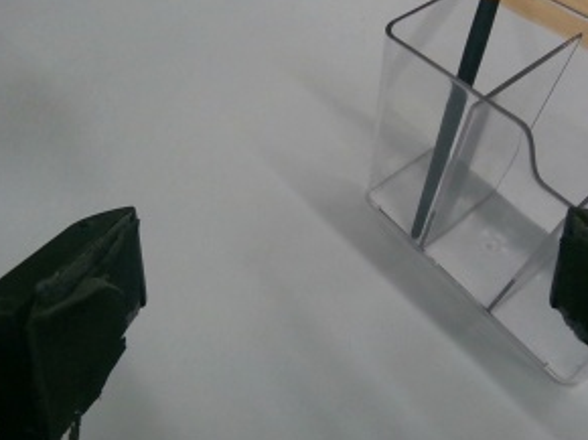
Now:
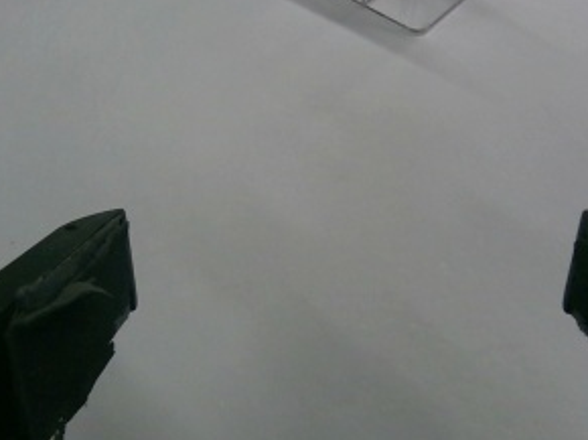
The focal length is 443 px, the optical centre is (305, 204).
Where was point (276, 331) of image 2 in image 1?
out of view
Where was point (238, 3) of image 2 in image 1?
[319, 273]
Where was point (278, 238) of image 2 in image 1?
out of view
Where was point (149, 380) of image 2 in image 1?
out of view
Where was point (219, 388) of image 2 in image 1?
out of view
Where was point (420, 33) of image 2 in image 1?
[566, 385]
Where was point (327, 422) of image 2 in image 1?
out of view
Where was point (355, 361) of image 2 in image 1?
out of view
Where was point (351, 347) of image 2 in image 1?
out of view
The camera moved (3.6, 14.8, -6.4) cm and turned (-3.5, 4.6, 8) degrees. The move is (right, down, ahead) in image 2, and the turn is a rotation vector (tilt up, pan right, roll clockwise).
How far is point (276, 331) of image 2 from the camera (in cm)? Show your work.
In image 1: out of view, so can't triangulate
Estimated depth ≈ 17.5 cm
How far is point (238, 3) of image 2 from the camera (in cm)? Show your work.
In image 1: (319, 273)
Lens distortion: small
Without the rotation = (319, 273) rotated by (3.5, -4.6, -8) degrees = (291, 245)
Parallax in y = 245 - 3 = 242 px
Pixels from centre = 245 - 204 = 41 px
Depth = (focal length · move down - pixels from centre · move ahead) / parallax = (443 · 14.8 - 41 · (-6.4)) / 242 = (6556.4 - (-262.4)) / 242 = 6818.8 / 242 = 28.2 cm
